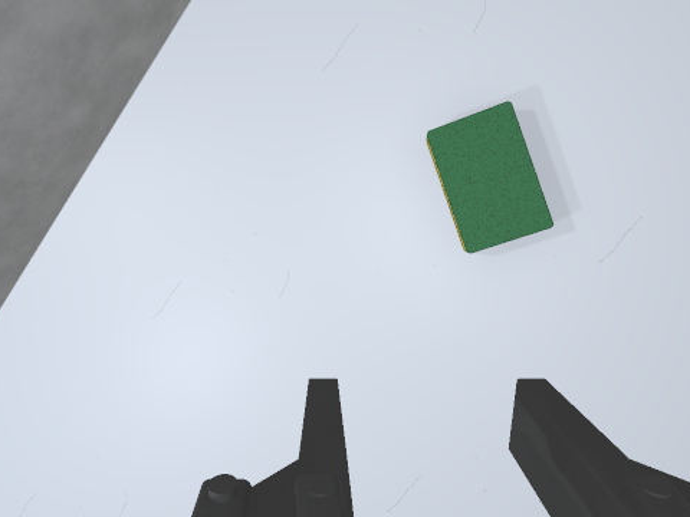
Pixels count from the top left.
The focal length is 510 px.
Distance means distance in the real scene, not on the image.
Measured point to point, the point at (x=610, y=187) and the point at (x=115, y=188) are 0.37 m apart.
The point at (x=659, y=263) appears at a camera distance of 0.36 m.
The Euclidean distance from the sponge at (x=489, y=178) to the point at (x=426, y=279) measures 0.08 m.
